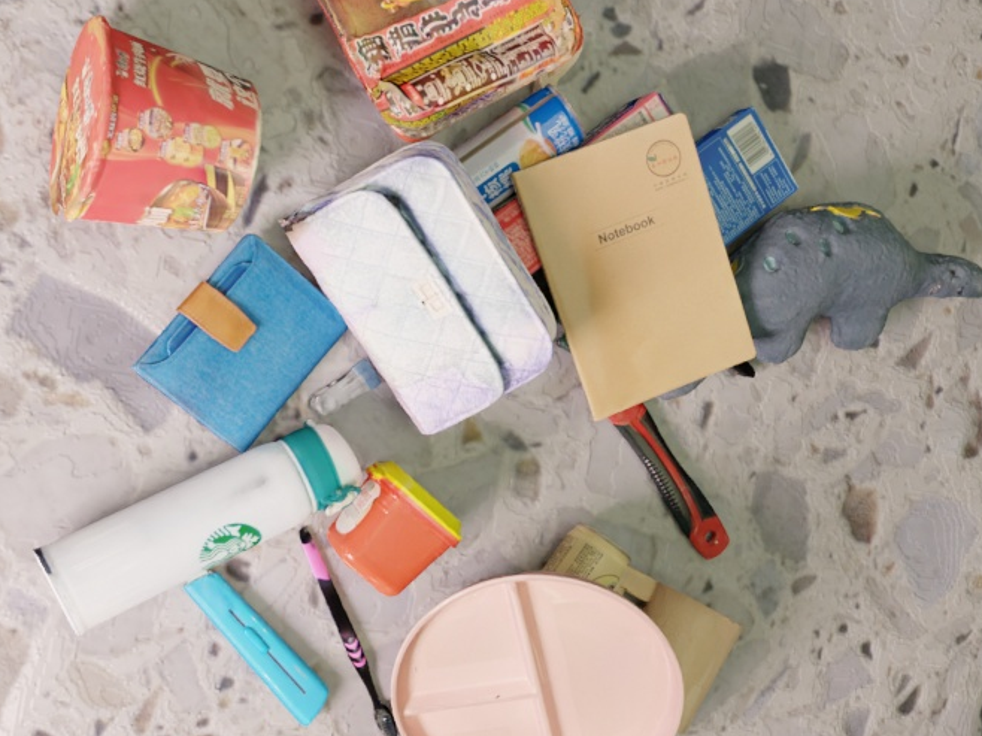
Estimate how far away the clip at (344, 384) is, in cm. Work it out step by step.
Opposite edges: (311, 412), (375, 369)
Physical size across the view ≈ 6.0 cm
Size in pixels = √((375 - 311)² + (412 - 369)²) = 77 px
Focal length ≈ 1370 px
Distance from the camera = focal length × physical size / size in pixels = 1370 × 6.0 / 77 = 106.8 cm
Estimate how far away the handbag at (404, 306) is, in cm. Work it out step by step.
Opposite edges: (356, 174), (500, 399)
Physical size across the view ≈ 19.7 cm
Size in pixels = √((500 - 356)² + (399 - 174)²) = 267 px
Distance from the camera = focal length × physical size / size in pixels = 1370 × 19.7 / 267 = 101.1 cm
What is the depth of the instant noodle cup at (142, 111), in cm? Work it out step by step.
Opposite edges: (102, 15), (102, 221)
Physical size across the view ≈ 13.9 cm
Size in pixels = 221 - 15 = 206 px
Distance from the camera = focal length × physical size / size in pixels = 1370 × 13.9 / 206 = 92.4 cm
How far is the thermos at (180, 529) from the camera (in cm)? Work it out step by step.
Opposite edges: (53, 593), (354, 452)
Physical size across the view ≈ 23.7 cm
Size in pixels = √((354 - 53)² + (593 - 452)²) = 332 px
Distance from the camera = focal length × physical size / size in pixels = 1370 × 23.7 / 332 = 97.8 cm
